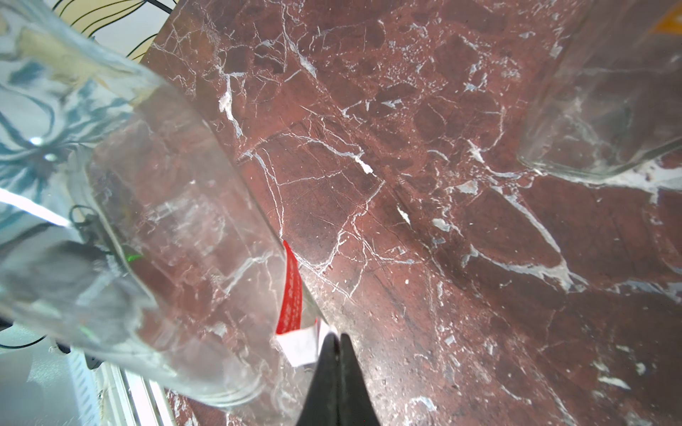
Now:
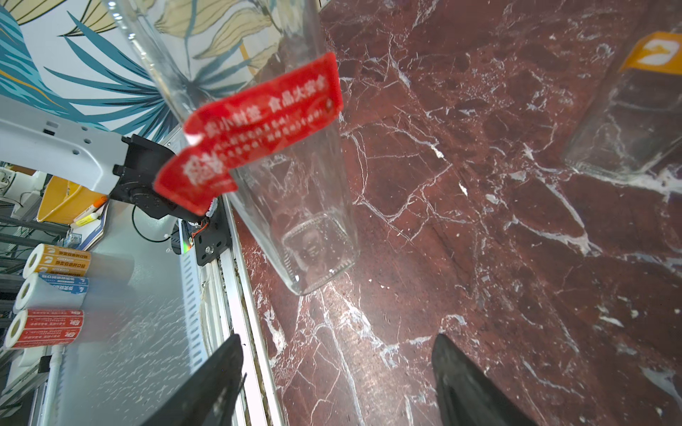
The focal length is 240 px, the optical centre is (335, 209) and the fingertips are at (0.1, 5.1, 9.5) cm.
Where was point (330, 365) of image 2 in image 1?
out of view
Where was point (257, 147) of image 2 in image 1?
out of view
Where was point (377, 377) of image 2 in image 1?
out of view
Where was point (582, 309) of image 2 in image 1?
[576, 370]
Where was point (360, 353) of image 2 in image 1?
out of view
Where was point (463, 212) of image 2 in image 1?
[408, 248]
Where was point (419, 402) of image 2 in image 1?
out of view
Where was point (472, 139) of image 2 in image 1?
[404, 142]
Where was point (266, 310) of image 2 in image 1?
[187, 418]
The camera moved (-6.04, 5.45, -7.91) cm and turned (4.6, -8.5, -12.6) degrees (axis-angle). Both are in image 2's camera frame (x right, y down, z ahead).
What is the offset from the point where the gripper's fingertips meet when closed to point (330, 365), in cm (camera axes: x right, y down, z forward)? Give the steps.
In image 1: out of view, so can't triangulate
Estimated depth ≈ 26.5 cm
Right of the camera ≈ -0.5 cm
Down from the camera ≈ 16.0 cm
Offset = (right, down, depth) - fingertips = (-0.5, 16.0, 26.5) - (0.1, 5.1, 9.5) = (-0.6, 10.9, 17.0) cm
Would the fingertips close on that exact spot? no
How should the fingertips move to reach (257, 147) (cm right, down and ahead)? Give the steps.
In image 1: out of view, so can't triangulate
Estimated depth ≈ 9.5 cm
Right of the camera ≈ -3.1 cm
Down from the camera ≈ -2.3 cm
Offset = (right, down, depth) - fingertips = (-3.1, -2.3, 9.5) - (0.1, 5.1, 9.5) = (-3.2, -7.4, 0.0) cm
Would the fingertips close on that exact spot? no
